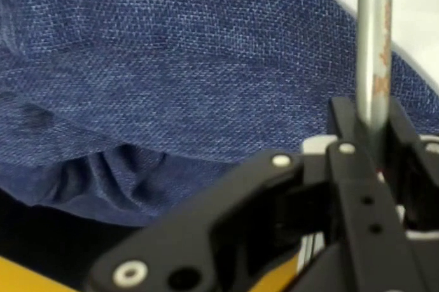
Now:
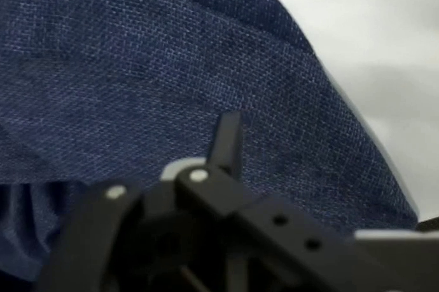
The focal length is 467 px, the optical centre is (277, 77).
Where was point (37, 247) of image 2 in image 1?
[126, 201]
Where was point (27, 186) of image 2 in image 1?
[101, 154]
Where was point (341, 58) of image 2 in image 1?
out of view
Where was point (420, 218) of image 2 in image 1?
out of view
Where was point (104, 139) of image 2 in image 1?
[149, 108]
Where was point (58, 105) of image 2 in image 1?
[98, 87]
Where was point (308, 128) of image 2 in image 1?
[334, 58]
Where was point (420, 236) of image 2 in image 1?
on the gripper
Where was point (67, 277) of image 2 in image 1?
on the gripper
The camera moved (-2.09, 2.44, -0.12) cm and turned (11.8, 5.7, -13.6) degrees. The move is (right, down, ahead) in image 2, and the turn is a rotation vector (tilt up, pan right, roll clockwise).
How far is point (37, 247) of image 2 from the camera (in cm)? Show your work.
Same point in image 1: (126, 201)
Lens distortion: small
Corrected for the turn = (126, 201) rotated by (-11.8, -5.7, 13.6) degrees = (19, 267)
Parallax in y = 267 - 247 = 20 px
Pixels from centre = 267 - 77 = 190 px
Depth = (focal length × move down - pixels from centre × move ahead) / parallax = (467 × 2.44 - 190 × (-0.12)) / 20 = (1139.48 - (-22.8)) / 20 = 1162.28 / 20 = 58.1 cm
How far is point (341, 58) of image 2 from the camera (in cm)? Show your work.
Same point in image 1: out of view, so can't triangulate
Estimated depth ≈ 32.3 cm
